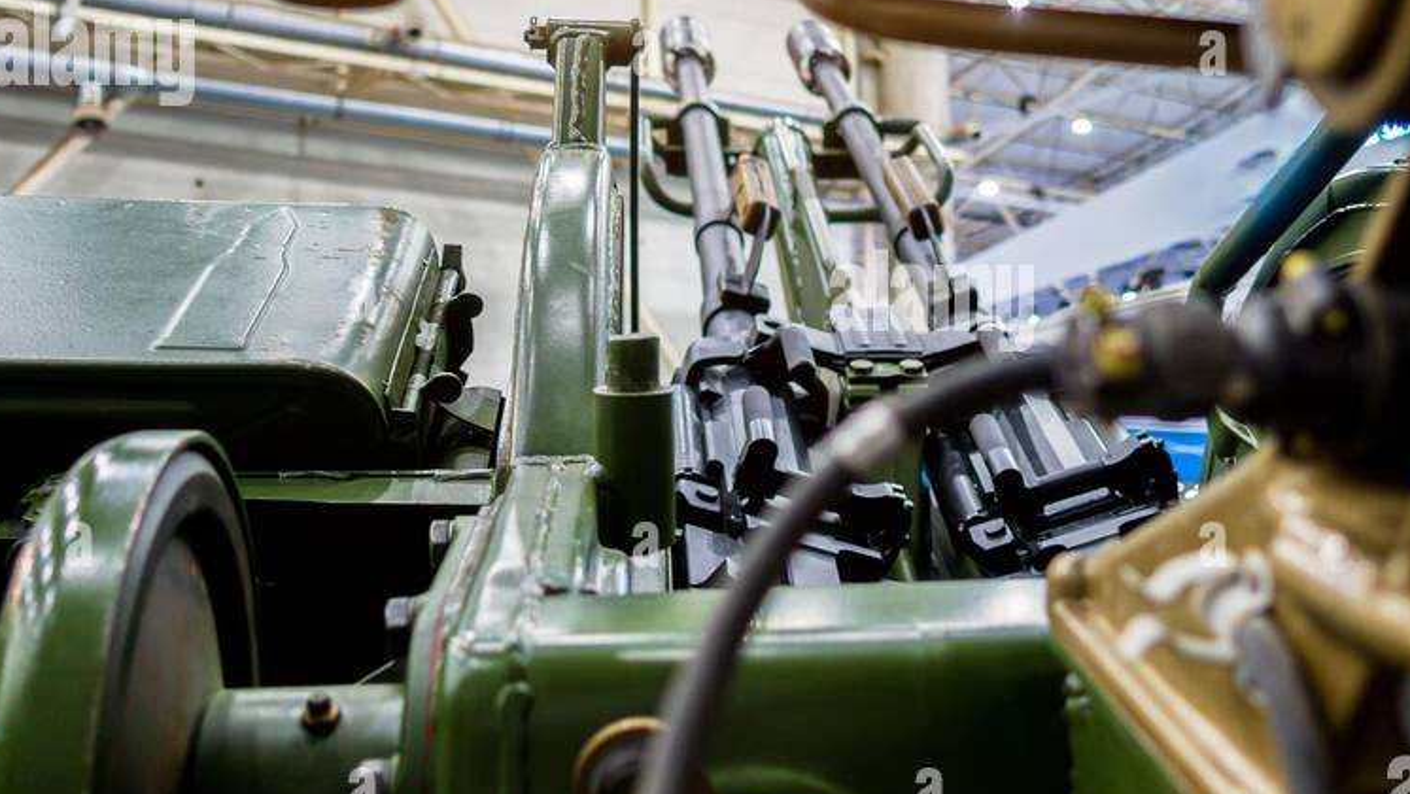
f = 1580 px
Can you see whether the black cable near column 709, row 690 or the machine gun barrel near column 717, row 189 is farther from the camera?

machine gun barrel

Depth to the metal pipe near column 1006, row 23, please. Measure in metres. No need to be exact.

0.53

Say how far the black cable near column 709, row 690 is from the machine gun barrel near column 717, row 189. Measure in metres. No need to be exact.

1.34

